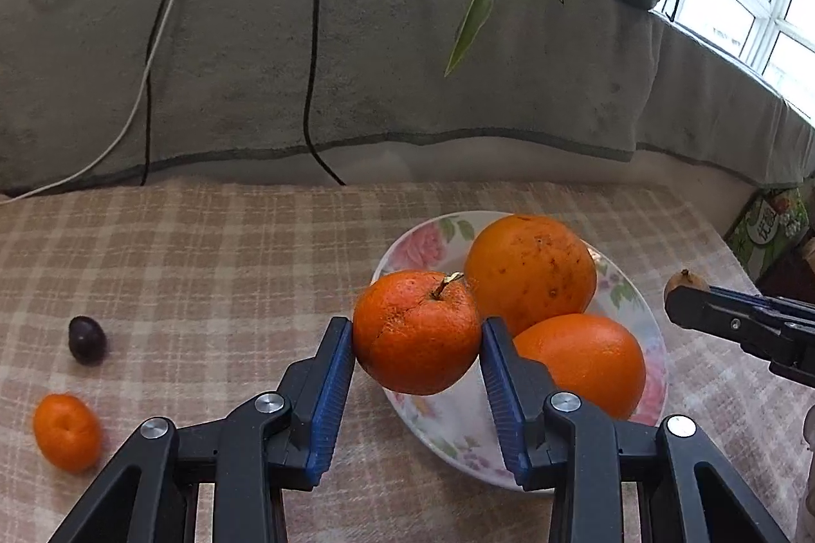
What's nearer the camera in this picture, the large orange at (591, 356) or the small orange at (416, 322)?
Should be the small orange.
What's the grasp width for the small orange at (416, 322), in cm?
I'd say 3.8 centimeters.
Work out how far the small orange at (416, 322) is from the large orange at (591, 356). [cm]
Roughly 8.8 centimeters.
